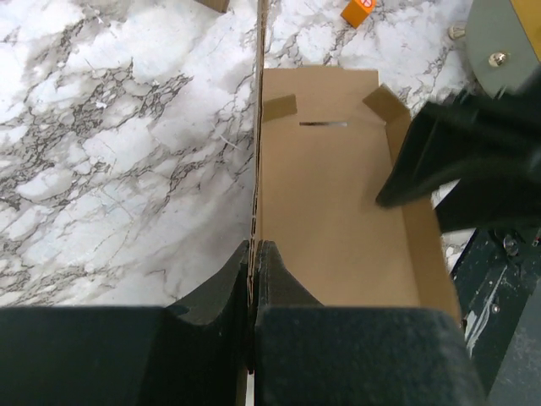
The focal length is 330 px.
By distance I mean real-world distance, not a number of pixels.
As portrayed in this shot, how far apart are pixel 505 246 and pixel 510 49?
273 millimetres

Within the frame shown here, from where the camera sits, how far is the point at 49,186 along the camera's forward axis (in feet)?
0.877

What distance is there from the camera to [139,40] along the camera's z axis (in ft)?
1.058

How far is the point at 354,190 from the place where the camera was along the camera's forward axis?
0.326 metres

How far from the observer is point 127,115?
0.303 metres

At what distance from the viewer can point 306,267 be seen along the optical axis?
0.988 feet

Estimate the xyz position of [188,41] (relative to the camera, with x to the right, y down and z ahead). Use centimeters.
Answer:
(-8.9, -17.2, 34.2)

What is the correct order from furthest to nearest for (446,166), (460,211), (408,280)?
(408,280) > (460,211) > (446,166)

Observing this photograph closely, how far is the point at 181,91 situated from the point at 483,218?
0.289m

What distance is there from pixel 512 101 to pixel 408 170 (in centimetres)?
7.6

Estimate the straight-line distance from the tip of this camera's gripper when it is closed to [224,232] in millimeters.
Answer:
173

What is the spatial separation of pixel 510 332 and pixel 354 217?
31.6 cm

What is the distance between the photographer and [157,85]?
32.0cm

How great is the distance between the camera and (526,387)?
0.431 meters

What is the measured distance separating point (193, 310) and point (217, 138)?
0.915 feet

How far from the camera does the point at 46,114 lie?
277 mm

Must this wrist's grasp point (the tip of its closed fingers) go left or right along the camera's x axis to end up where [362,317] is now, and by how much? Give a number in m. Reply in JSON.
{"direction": "right", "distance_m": 0.016}

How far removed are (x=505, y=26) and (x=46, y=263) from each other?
1.977 ft

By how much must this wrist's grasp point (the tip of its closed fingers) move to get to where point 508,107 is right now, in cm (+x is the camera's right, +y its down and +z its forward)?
(13.8, -7.4, 3.3)

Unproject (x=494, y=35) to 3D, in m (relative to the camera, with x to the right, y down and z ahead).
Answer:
(0.310, -0.242, 0.460)

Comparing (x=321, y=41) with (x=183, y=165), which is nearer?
(x=183, y=165)

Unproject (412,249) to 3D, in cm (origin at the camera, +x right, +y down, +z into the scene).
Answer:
(12.7, 3.9, 30.0)

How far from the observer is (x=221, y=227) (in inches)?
12.49

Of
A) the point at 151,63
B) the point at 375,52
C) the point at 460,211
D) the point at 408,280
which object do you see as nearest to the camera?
the point at 460,211

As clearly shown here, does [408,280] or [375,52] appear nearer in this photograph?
[408,280]

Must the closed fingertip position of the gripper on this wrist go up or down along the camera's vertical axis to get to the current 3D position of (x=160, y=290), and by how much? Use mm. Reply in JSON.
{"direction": "down", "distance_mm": 53}

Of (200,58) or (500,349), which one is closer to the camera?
(200,58)
